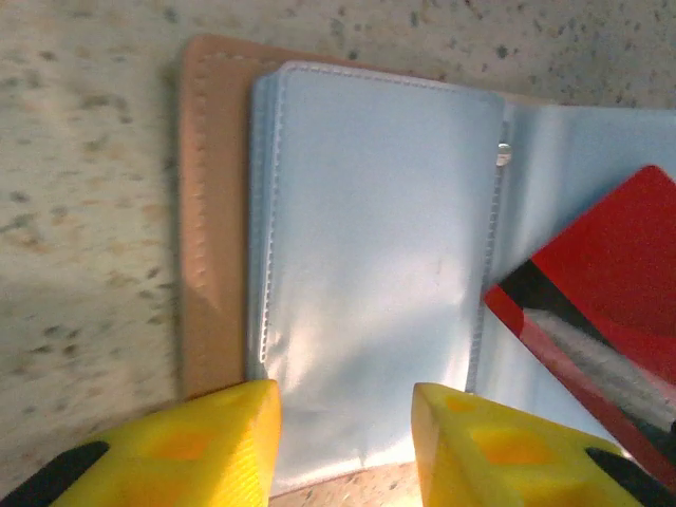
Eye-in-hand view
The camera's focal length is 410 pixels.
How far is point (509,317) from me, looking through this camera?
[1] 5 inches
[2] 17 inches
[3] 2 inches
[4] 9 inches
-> [1] 5 inches
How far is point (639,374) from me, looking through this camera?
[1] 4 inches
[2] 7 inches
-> [1] 4 inches
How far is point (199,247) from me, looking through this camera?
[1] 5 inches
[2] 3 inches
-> [2] 3 inches
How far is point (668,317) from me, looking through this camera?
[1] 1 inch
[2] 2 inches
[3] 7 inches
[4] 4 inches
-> [4] 4 inches
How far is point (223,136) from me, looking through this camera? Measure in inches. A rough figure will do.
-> 3 inches
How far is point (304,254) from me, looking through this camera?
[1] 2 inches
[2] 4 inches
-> [2] 4 inches
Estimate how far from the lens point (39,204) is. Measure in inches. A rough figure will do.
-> 3 inches
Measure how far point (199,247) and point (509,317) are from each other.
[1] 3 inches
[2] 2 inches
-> [1] 3 inches
